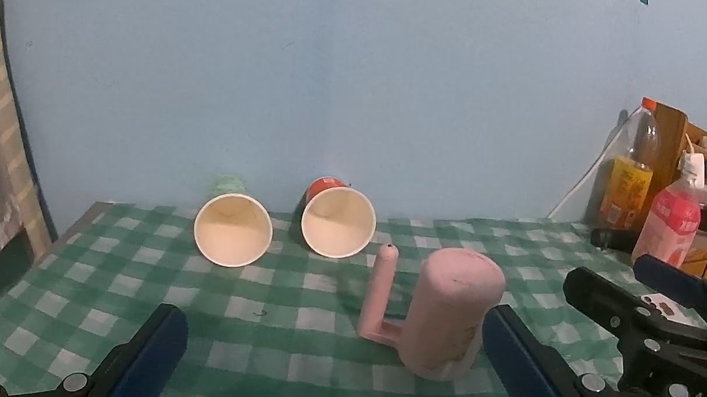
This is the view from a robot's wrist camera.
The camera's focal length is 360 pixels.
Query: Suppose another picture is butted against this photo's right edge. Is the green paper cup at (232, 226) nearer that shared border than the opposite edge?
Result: No.
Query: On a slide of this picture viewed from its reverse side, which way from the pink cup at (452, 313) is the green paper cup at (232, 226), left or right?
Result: Right.
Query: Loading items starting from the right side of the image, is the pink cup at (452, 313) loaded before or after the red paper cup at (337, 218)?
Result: Before.
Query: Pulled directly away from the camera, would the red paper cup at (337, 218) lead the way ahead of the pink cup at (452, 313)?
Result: Yes.
